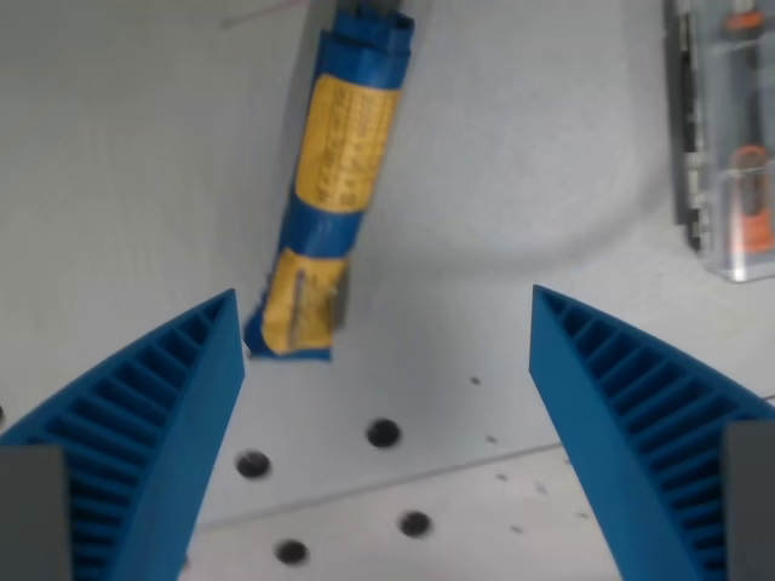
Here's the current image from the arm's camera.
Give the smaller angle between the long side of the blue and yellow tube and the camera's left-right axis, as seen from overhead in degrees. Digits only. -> 76
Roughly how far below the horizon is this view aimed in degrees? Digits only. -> 65
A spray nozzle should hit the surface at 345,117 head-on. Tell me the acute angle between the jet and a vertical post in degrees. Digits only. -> 17
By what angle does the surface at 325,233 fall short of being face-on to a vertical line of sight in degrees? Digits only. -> 6
